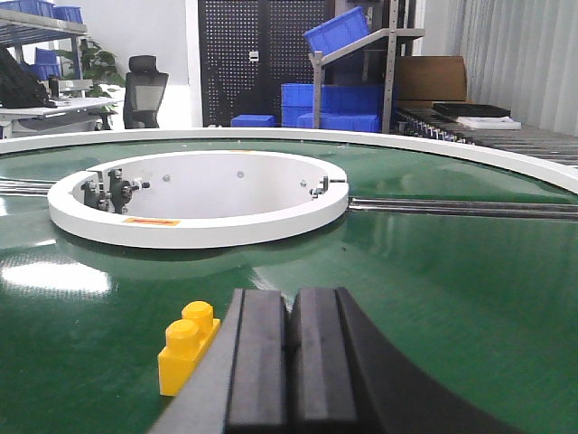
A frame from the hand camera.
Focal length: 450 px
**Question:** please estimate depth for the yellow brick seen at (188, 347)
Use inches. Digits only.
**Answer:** 13.9

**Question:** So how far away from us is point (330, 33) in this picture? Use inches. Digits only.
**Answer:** 98.6

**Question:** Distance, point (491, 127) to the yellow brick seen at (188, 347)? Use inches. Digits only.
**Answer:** 90.6

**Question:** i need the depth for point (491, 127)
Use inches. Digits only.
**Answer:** 90.7

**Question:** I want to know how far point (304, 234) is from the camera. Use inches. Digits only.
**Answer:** 28.0

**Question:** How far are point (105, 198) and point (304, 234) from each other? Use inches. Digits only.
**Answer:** 18.5

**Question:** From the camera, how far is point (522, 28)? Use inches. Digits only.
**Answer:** 110.5

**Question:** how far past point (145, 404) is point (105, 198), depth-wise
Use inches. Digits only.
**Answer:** 23.1

